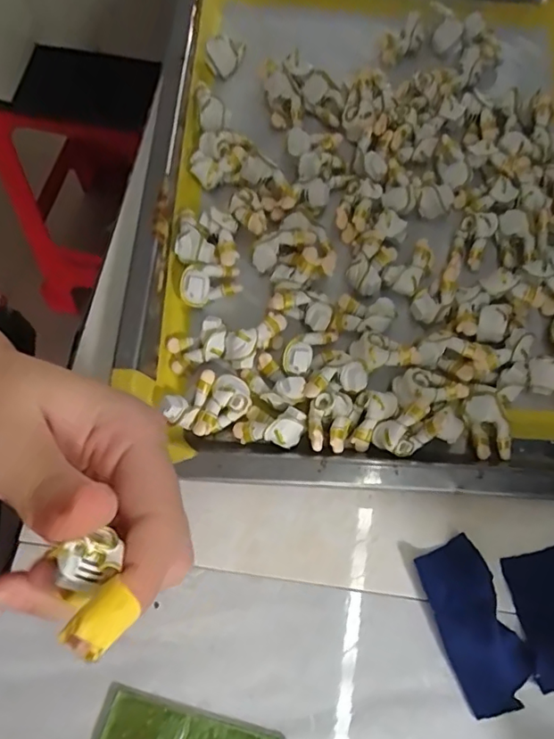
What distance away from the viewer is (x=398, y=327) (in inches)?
10.69

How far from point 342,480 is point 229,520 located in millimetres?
54

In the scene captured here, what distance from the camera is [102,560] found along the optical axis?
141 mm

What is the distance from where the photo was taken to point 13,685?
205mm

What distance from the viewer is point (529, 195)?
0.976 ft

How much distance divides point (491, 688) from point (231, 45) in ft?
1.214

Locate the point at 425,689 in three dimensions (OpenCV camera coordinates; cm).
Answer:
(6.1, 13.3, 20.1)

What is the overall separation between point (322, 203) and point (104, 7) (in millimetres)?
527

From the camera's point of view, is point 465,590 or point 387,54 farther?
point 387,54

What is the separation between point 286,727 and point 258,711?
13 millimetres

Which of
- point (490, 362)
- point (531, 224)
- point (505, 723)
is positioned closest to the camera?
point (505, 723)

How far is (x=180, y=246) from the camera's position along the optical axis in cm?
28.7

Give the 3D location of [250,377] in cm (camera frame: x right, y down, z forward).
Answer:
(-1.2, 0.7, 26.0)

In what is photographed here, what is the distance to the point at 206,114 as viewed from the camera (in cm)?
32.9

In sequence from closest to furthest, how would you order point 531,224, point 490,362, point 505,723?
point 505,723 → point 490,362 → point 531,224

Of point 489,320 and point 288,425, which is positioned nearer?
point 288,425

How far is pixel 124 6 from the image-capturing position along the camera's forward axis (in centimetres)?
67.4

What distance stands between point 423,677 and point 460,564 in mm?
50

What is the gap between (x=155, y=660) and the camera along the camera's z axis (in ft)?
0.689

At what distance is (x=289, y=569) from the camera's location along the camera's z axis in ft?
0.741

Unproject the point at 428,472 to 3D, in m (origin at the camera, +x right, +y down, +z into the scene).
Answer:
(0.066, 0.047, 0.227)

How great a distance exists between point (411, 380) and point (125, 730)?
19.0cm
